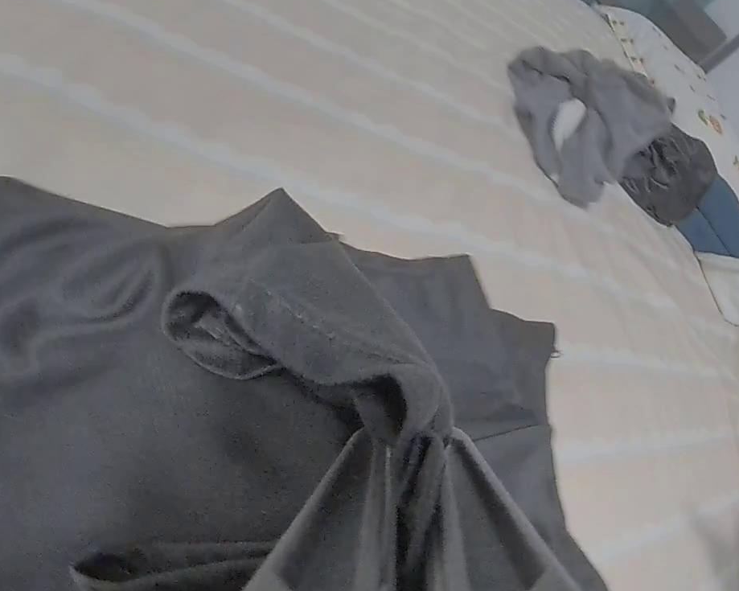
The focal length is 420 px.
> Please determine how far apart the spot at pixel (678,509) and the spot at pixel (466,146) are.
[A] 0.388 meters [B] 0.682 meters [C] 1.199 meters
[A] 0.388 meters
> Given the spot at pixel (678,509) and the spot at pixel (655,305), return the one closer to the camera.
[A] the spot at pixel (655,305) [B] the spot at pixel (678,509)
[B] the spot at pixel (678,509)
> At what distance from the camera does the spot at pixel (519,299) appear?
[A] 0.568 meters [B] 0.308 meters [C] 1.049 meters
[B] 0.308 meters
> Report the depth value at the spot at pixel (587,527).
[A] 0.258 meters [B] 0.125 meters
[A] 0.258 meters
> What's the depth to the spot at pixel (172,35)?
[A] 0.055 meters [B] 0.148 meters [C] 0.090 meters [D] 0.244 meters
[D] 0.244 meters
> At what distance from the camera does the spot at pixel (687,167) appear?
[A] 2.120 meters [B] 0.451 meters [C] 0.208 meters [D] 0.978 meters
[B] 0.451 meters
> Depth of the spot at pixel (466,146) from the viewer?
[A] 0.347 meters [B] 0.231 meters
[A] 0.347 meters
